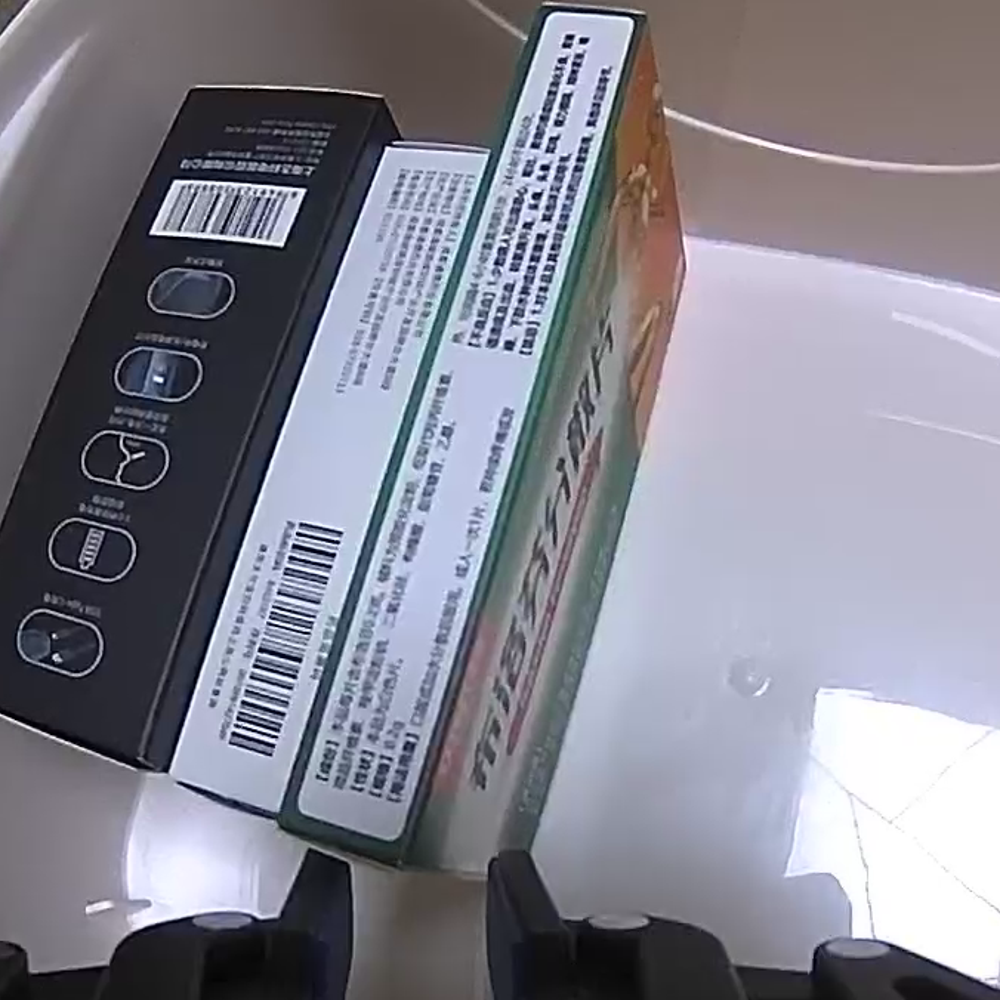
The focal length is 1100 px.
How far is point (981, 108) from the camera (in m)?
0.17
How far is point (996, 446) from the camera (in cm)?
20.7
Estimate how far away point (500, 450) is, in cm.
14.9
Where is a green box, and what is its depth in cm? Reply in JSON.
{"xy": [515, 454], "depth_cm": 14.8}
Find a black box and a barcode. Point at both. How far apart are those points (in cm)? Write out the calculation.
Black box: at (160, 426), depth ≈ 17.0 cm
Barcode: at (284, 639), depth ≈ 16.2 cm
Offset across the image ≈ 4.0 cm
Depth offset = 17.0 − 16.2 = 0.8 cm
Total distance = √(offset across the image² + depth offset²) = √(4.0² + 0.8²) = 4.1 cm
